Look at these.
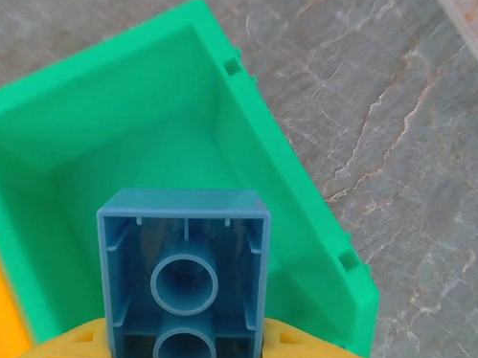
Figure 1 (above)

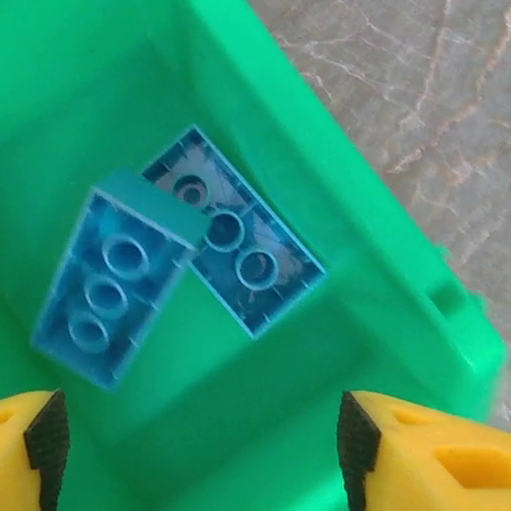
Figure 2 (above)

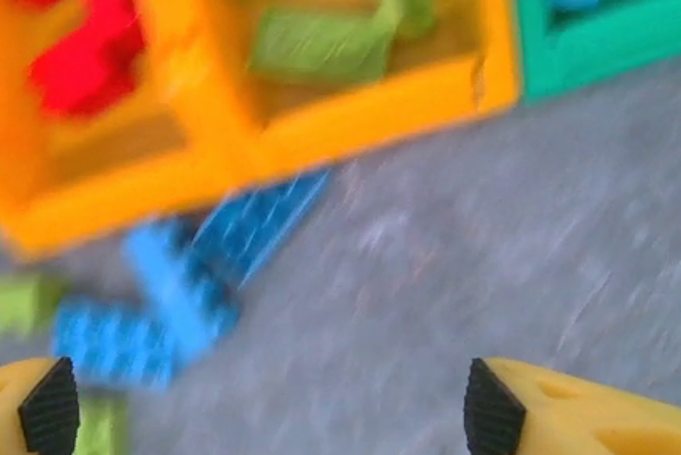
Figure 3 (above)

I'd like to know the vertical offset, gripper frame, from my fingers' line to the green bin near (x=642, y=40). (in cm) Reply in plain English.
I'd say 0.8 cm up.
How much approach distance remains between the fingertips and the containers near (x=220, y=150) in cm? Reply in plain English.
16.7 cm forward.
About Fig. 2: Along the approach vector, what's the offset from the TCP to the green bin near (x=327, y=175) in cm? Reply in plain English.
Close to 3.4 cm.
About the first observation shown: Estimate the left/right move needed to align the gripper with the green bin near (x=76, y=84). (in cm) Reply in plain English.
5.0 cm left or so.
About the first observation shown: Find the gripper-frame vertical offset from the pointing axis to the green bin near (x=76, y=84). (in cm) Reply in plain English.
Around 4.7 cm up, I think.
